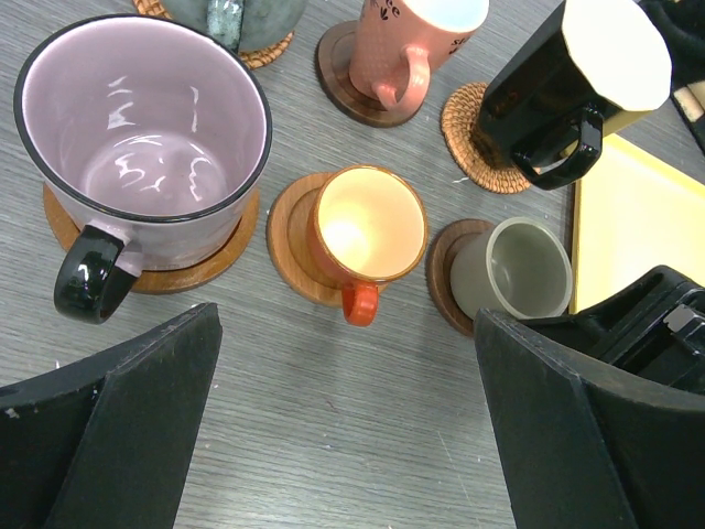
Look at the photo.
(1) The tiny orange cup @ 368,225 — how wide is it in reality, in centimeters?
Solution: 5.9 cm
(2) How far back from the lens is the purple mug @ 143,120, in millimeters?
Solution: 216 mm
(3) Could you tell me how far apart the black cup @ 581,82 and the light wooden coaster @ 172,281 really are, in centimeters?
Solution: 24.9 cm
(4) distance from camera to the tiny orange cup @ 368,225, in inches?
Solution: 8.9 in
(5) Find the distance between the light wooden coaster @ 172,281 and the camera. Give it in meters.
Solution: 0.228 m
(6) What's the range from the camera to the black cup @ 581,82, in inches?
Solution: 9.4 in
